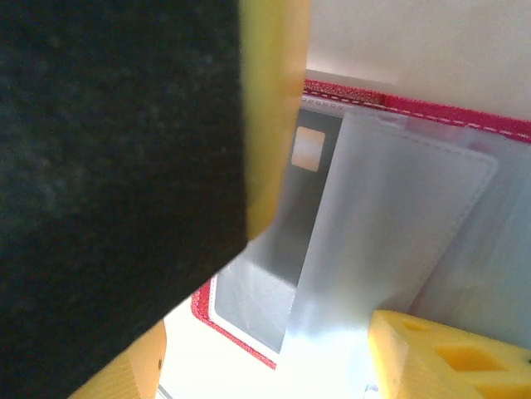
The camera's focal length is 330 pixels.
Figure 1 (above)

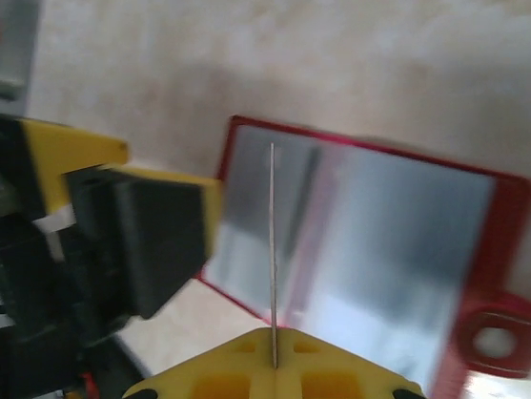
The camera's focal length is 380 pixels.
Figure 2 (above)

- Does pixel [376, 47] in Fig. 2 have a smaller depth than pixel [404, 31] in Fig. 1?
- no
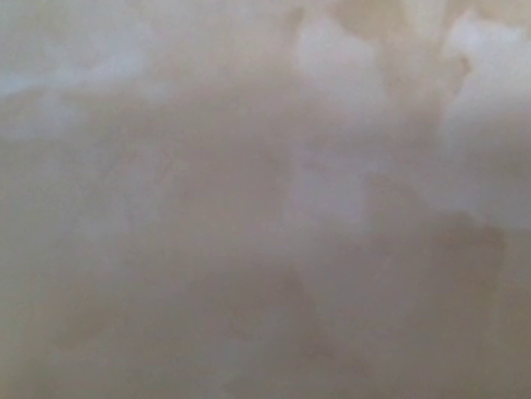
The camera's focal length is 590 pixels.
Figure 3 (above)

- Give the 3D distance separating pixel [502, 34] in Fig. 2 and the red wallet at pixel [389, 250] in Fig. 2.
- 0.095 meters
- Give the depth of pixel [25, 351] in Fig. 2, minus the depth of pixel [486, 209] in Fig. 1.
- 0.222 meters
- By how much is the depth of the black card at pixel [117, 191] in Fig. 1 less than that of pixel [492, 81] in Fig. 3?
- 0.058 meters
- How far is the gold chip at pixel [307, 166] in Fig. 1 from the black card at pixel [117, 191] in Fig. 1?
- 0.072 meters
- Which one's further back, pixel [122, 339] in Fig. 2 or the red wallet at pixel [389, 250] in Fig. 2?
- pixel [122, 339] in Fig. 2
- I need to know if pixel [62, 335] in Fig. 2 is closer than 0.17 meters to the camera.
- no
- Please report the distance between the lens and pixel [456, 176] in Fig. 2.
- 0.147 meters
